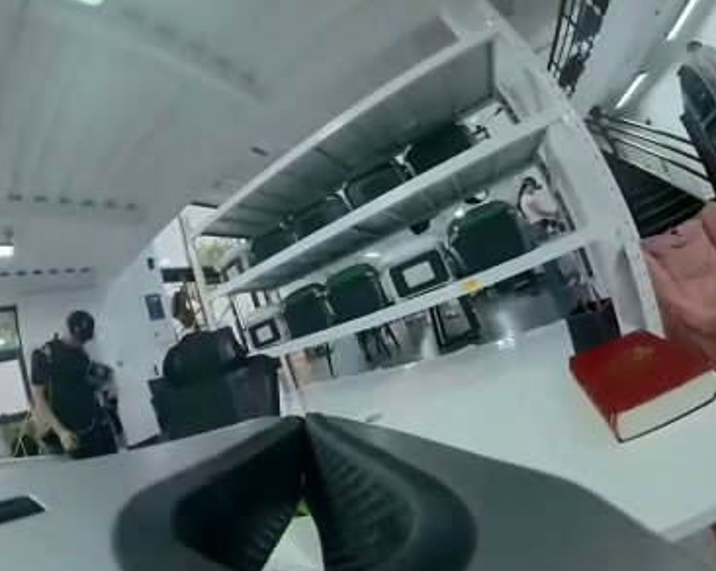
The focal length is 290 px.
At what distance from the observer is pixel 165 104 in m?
1.68

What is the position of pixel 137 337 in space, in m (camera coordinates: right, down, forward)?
(-3.454, 0.891, 3.894)

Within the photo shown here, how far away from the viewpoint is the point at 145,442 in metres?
3.45

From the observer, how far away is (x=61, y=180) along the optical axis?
1714 millimetres

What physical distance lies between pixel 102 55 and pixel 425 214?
2194 mm

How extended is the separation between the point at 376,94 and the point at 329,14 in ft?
3.77

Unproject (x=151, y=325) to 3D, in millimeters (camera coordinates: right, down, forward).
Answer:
(-3371, 720, 4151)

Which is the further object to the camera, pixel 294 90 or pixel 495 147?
pixel 294 90

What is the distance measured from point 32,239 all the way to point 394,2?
14.175 feet

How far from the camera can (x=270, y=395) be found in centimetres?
104.8

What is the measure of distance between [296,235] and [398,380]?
0.99 meters

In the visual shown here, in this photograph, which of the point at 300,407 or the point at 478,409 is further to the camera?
the point at 300,407

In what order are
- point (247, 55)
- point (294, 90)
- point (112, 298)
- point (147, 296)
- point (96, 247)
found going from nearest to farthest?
1. point (247, 55)
2. point (294, 90)
3. point (96, 247)
4. point (112, 298)
5. point (147, 296)

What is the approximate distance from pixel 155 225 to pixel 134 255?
2.614 ft

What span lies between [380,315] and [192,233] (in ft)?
4.31

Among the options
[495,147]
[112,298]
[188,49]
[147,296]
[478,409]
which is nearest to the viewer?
[478,409]

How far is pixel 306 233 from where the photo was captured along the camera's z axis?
4.929ft

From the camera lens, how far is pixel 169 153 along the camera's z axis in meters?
2.18

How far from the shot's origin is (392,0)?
1.60 m

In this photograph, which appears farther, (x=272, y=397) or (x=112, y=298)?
(x=112, y=298)

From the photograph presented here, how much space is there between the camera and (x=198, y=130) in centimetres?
209.4

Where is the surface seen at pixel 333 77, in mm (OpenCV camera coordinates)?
(-130, -1572, 1948)

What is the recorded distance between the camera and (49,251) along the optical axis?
251.3cm
